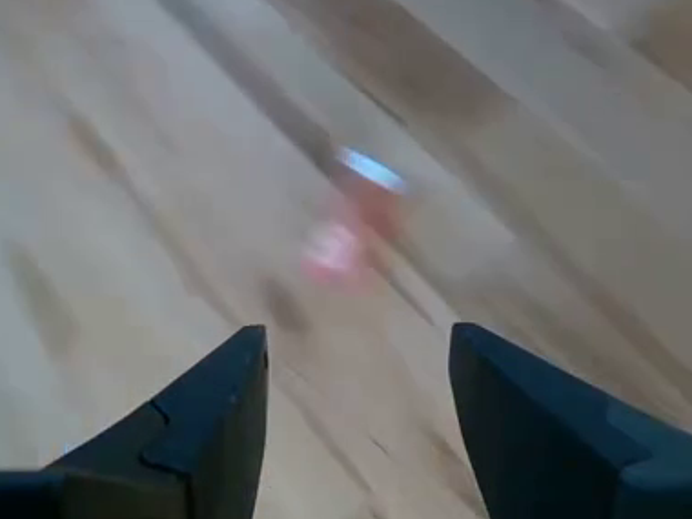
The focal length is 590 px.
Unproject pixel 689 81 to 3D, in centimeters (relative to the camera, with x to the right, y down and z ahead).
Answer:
(13.7, -7.1, 24.1)

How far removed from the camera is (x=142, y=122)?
0.349m

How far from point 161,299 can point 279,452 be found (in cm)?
11.1

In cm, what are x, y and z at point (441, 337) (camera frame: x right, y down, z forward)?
(4.3, 3.6, 27.5)

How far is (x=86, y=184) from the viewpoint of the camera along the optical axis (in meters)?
0.365

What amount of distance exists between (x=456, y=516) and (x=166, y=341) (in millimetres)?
180

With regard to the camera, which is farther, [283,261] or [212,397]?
[283,261]

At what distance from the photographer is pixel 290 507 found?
30.2 centimetres

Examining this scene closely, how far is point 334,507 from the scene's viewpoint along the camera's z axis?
29.3 centimetres

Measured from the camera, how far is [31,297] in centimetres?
38.2

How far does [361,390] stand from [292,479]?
0.061m

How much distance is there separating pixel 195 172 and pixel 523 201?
0.179 metres

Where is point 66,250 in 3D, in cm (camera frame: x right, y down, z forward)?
(-18.1, -0.6, 37.0)

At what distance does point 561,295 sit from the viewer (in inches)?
10.08

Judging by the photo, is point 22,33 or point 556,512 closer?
point 556,512

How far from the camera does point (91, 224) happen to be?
1.189 ft

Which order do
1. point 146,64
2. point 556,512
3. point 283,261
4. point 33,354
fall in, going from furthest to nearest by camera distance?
point 33,354, point 146,64, point 283,261, point 556,512

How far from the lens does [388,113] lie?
288mm

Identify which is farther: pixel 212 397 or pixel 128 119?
pixel 128 119

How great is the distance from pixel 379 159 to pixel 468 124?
45mm

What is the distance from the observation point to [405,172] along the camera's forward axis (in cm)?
28.4

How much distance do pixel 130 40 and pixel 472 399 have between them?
13.43 inches

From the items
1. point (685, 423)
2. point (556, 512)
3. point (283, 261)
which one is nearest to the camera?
point (556, 512)
